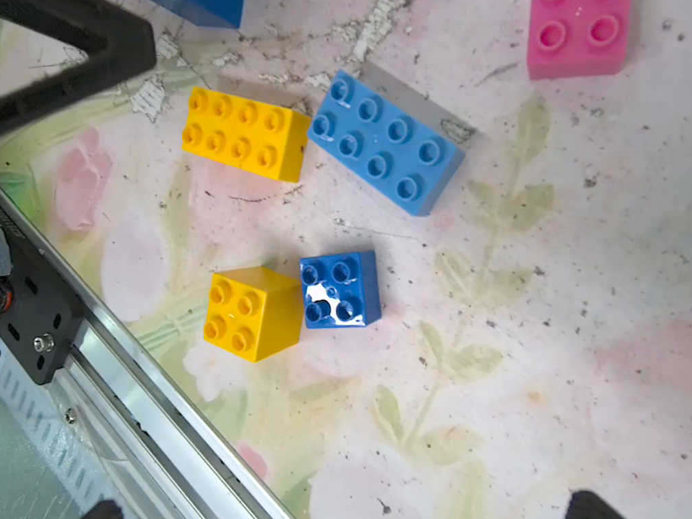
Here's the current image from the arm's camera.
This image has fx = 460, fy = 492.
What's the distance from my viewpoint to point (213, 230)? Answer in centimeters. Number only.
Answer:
26.2
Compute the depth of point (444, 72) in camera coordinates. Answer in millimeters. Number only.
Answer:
203
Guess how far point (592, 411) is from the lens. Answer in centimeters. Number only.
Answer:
18.6
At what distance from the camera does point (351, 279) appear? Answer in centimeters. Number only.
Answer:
20.4
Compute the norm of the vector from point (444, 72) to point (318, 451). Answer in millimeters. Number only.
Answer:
184
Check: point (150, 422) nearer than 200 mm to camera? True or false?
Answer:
False
